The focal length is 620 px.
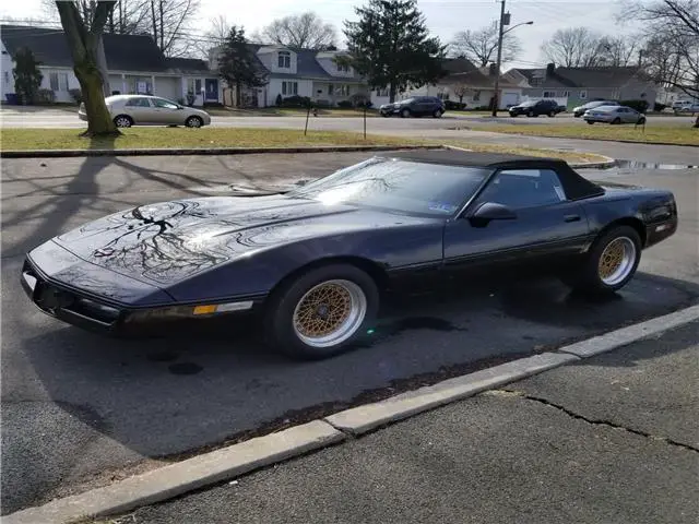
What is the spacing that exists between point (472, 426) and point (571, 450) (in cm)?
47

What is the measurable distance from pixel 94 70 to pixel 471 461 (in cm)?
1663

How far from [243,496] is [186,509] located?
0.22 meters

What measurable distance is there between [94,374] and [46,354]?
46 cm

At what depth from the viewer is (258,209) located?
444 cm

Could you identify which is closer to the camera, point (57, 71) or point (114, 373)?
point (114, 373)

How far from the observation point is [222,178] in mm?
11609

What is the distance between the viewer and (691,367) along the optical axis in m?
3.98

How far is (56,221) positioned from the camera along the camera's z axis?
7.37 meters

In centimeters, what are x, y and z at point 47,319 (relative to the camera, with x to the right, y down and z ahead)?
(-206, 39, 426)

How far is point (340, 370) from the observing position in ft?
12.3

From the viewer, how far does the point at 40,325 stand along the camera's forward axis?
4.15m

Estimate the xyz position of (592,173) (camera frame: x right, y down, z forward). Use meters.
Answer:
(6.12, -2.24, 15.72)

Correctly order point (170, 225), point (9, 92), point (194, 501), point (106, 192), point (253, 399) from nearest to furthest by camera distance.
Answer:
point (194, 501) < point (253, 399) < point (170, 225) < point (106, 192) < point (9, 92)

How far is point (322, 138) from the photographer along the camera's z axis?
19531mm

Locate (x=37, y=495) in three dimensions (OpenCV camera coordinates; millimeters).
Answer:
(-1214, 908, 2432)

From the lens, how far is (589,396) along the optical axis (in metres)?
3.50

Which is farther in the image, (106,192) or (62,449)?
(106,192)

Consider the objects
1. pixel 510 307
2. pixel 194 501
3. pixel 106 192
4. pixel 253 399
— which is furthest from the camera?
pixel 106 192

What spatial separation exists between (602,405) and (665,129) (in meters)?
37.1

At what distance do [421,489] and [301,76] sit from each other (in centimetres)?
6091

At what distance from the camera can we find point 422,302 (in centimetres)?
500

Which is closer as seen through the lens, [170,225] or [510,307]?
[170,225]
